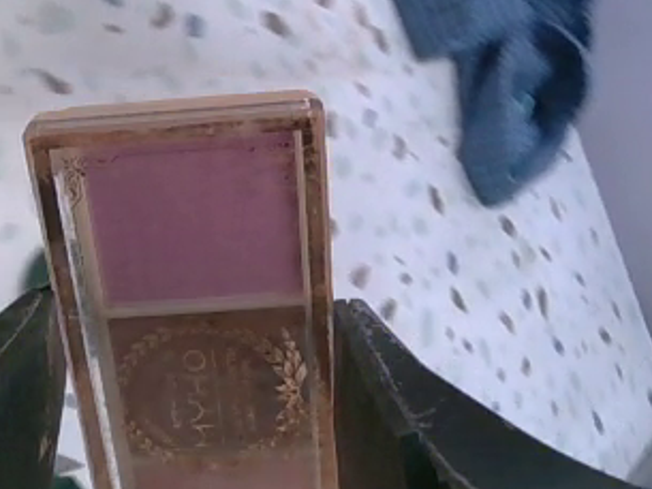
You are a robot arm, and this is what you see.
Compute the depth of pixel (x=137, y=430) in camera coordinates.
149 mm
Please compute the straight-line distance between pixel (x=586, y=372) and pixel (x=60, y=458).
496 mm
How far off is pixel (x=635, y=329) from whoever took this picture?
814 mm
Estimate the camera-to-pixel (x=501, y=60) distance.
644 mm
